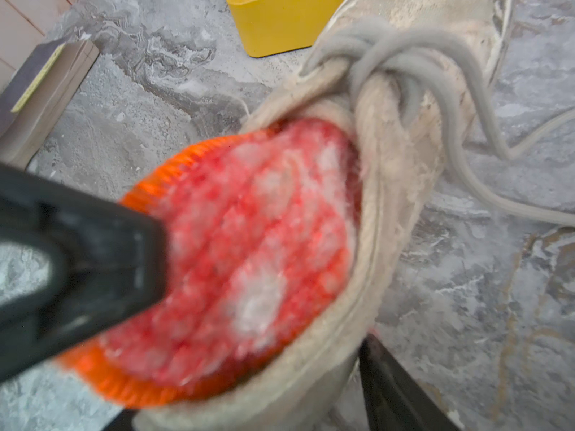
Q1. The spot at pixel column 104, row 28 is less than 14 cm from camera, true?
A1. No.

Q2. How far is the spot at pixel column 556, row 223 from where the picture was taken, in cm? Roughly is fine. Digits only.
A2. 12

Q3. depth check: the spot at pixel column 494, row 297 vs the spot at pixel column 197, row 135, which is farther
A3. spot at pixel column 197, row 135

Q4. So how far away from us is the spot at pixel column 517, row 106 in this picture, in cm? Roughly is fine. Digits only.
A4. 14

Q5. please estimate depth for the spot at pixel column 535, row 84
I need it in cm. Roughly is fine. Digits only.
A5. 14

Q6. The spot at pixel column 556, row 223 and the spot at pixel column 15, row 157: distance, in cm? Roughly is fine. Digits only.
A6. 43

